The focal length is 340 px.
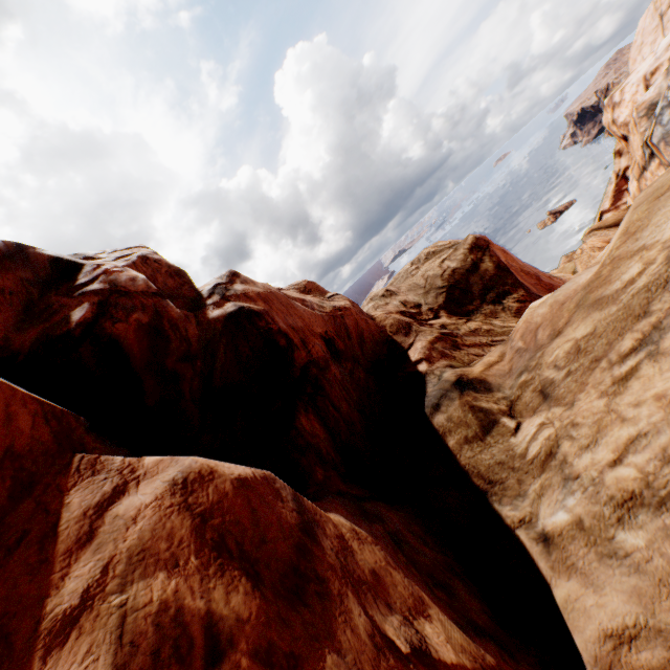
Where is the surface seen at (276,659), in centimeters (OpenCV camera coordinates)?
(-41, 229, 237)

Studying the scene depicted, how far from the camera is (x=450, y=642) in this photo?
3.39m

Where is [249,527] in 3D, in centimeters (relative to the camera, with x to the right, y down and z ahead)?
(-83, 186, 324)

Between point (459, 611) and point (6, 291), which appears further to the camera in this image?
point (6, 291)

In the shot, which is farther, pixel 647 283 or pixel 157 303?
pixel 157 303

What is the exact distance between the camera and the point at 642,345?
15.6 feet

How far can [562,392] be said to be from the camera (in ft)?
19.5

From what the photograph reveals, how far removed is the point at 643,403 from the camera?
4.36m

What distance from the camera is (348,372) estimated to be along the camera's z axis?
10773 mm

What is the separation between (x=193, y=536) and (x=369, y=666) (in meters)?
1.78

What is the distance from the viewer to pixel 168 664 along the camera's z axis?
2.17m

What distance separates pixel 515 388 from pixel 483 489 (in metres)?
2.45

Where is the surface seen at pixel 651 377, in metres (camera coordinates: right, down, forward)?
(4.17, 0.56, 4.41)

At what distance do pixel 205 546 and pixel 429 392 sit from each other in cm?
725

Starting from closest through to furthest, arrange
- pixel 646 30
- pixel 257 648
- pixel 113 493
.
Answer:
pixel 257 648 → pixel 113 493 → pixel 646 30

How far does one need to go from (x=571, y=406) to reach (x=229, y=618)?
5673 millimetres

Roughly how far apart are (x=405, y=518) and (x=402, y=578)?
221cm

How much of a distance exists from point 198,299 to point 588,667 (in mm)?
9559

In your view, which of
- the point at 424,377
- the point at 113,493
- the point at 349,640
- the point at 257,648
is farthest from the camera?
the point at 424,377

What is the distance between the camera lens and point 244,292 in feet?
30.0

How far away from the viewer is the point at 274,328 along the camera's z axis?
8250 millimetres

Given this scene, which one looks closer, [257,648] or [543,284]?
[257,648]

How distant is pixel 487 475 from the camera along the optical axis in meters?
6.45
